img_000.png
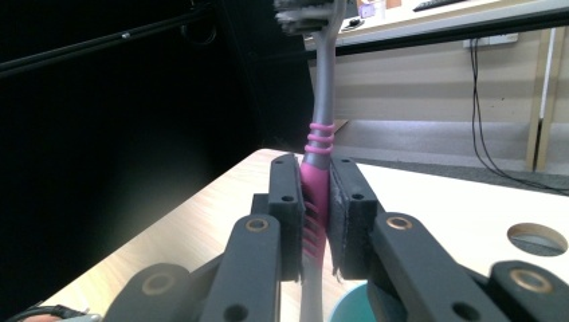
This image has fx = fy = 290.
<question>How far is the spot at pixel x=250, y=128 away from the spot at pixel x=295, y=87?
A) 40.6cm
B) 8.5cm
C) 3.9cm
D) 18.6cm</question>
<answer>A</answer>
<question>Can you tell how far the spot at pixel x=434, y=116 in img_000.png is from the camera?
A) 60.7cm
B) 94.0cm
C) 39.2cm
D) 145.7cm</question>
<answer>D</answer>
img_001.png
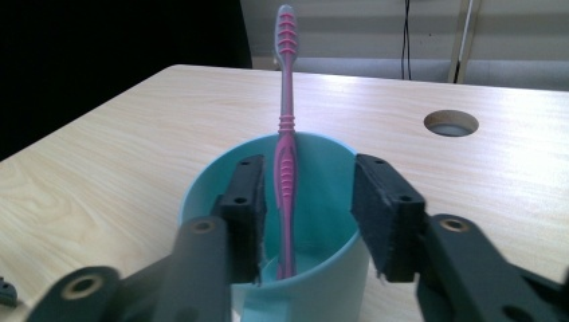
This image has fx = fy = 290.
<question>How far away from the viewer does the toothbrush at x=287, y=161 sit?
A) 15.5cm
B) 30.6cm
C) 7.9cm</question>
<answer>A</answer>
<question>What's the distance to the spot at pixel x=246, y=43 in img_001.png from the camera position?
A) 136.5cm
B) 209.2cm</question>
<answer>A</answer>
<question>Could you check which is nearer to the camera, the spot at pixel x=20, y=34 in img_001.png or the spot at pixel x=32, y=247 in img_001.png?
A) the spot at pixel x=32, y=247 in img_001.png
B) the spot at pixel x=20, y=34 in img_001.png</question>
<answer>A</answer>
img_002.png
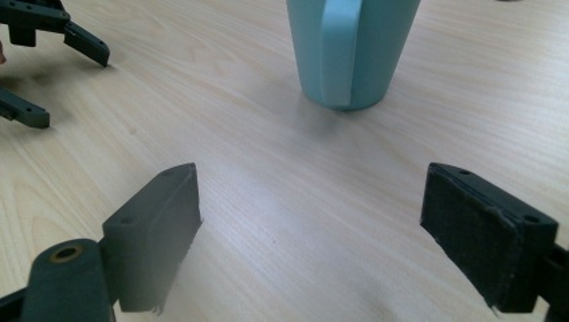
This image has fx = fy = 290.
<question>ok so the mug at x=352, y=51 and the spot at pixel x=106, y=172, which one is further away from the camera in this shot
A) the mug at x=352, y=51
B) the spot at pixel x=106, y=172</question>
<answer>B</answer>
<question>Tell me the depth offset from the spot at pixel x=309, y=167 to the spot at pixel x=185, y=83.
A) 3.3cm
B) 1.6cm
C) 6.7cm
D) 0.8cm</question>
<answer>C</answer>
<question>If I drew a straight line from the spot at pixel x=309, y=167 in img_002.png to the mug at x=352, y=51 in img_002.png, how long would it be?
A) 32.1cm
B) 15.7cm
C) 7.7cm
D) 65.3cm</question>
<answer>C</answer>
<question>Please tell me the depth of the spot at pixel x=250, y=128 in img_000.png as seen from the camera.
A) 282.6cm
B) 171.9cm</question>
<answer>B</answer>
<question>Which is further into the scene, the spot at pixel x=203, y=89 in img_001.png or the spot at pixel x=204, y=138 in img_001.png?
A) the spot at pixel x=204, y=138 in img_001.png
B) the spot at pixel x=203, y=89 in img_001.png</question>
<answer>B</answer>
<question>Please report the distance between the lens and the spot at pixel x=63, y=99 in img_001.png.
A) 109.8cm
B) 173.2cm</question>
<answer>A</answer>
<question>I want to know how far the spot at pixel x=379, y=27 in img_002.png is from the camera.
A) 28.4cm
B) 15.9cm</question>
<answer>B</answer>
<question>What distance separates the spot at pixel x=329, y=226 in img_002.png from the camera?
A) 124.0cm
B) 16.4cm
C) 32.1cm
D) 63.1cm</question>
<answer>B</answer>
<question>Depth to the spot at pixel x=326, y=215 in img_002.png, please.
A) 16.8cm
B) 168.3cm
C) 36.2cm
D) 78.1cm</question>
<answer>A</answer>
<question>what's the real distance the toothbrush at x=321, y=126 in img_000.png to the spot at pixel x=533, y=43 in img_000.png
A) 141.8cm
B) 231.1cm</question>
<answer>A</answer>
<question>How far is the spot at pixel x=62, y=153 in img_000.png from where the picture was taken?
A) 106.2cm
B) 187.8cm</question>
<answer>A</answer>
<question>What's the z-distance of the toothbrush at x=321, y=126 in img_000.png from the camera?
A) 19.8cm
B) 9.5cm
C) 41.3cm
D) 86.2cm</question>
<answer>B</answer>
